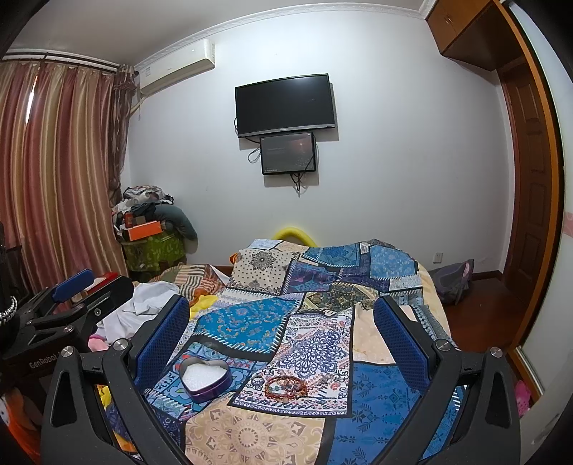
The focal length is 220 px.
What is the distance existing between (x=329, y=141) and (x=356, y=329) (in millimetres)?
1404

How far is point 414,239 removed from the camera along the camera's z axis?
152.6cm

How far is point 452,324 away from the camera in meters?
1.065

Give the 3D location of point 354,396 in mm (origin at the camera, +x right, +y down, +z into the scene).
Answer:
(112, 238, 251)

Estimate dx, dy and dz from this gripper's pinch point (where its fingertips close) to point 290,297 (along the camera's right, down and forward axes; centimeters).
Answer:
(3.7, 15.6, 55.9)

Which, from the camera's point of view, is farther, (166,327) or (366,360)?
(366,360)

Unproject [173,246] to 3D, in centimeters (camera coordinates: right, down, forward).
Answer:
(-92.2, 8.9, 177.3)

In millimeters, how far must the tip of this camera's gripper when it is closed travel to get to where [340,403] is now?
247

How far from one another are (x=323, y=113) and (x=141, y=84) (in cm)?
186.1

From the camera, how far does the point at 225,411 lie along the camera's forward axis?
241mm

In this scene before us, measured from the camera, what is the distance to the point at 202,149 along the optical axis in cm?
172.1

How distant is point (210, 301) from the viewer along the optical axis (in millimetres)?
781

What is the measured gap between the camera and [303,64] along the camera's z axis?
4.390 ft

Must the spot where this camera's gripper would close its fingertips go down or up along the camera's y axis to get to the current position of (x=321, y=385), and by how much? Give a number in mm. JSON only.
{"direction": "down", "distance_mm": 201}

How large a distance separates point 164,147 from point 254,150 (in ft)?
3.069

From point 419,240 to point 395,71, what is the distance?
138.6cm

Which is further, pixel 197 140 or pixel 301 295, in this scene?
pixel 197 140

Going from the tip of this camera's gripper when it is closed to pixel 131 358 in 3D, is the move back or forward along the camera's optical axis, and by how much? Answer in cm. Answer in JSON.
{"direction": "back", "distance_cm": 6.8}

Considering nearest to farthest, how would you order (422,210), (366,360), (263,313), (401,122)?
(366,360)
(263,313)
(401,122)
(422,210)

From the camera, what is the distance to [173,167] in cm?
182.7

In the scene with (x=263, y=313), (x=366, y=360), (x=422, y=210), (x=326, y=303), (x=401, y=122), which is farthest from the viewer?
(x=422, y=210)

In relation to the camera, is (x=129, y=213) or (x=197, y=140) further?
(x=197, y=140)

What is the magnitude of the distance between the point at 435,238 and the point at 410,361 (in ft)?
6.093

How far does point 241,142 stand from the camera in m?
1.631

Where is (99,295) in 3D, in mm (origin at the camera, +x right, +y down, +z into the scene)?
(-119, 39, 107)

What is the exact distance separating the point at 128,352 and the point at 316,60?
1.926 m

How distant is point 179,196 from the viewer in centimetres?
188.6
